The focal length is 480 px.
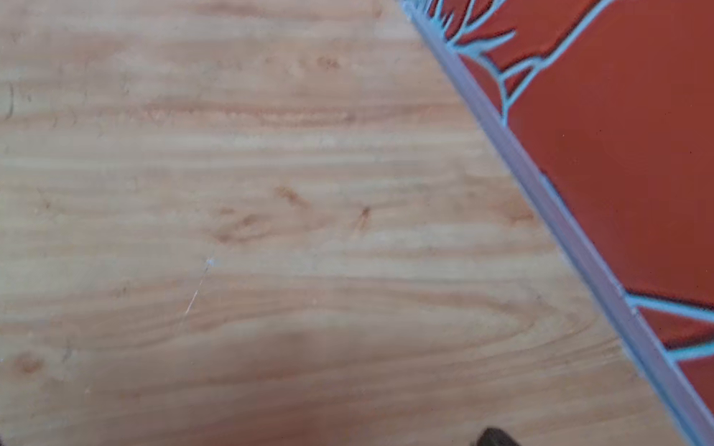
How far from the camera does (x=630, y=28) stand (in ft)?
1.07

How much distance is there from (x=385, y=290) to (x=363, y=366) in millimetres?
39

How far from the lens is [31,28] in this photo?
268 millimetres

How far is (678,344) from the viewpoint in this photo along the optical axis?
1.052 feet

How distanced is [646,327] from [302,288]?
21.8 cm

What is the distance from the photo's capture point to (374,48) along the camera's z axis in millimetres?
368

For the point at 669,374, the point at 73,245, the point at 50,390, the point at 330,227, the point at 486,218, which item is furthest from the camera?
the point at 669,374

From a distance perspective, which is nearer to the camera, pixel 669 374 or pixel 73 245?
pixel 73 245

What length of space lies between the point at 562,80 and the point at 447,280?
191 millimetres

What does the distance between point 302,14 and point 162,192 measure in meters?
0.20

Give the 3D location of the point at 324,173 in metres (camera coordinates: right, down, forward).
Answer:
(-0.021, -0.026, 0.273)

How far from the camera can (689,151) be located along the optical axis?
30.6 cm

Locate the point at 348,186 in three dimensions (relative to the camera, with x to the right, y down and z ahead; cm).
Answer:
(-0.7, -2.0, 27.3)

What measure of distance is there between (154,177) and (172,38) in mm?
122

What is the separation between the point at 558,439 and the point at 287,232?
0.447 feet

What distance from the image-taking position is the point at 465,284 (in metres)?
0.26

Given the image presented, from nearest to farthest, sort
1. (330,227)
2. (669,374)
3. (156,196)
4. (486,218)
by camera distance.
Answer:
(156,196) < (330,227) < (486,218) < (669,374)

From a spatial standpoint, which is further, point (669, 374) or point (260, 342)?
point (669, 374)

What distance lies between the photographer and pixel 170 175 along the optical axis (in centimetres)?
23.7

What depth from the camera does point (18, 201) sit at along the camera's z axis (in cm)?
19.9

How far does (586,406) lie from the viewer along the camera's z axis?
0.24 meters

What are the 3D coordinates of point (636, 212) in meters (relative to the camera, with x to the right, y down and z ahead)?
(0.158, -0.008, 0.335)

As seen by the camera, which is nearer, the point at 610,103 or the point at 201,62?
the point at 201,62
